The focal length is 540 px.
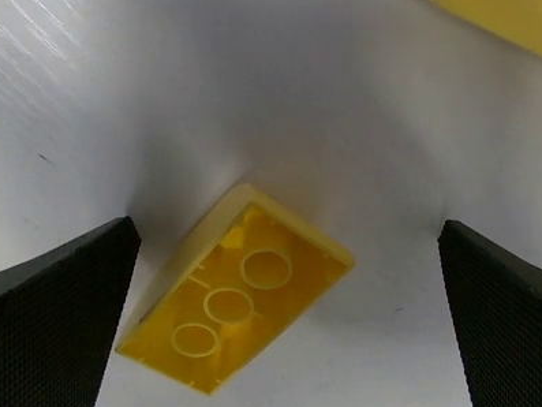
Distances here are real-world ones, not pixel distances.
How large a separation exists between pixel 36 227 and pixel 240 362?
6.9 cm

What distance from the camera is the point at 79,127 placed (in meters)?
0.14

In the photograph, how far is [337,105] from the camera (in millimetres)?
129

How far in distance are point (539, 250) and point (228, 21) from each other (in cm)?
10.9

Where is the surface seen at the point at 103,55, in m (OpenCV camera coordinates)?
(-0.039, -0.035, 0.126)

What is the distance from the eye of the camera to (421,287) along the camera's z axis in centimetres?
16.1

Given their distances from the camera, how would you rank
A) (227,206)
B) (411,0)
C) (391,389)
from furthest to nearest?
(391,389) > (227,206) > (411,0)

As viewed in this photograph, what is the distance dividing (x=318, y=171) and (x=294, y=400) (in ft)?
0.31

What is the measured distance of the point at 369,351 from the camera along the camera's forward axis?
0.582ft

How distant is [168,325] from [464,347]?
0.241 ft

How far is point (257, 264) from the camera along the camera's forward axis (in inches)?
5.13

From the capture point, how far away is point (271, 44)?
0.400 ft

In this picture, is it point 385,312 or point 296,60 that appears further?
point 385,312

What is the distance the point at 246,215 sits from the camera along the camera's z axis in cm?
12.6

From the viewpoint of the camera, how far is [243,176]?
0.14 meters

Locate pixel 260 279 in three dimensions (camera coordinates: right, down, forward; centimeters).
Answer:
(-0.2, 1.8, 13.1)

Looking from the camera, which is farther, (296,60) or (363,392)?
(363,392)

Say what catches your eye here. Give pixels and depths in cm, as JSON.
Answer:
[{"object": "yellow brick", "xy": [234, 291], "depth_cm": 13.5}]
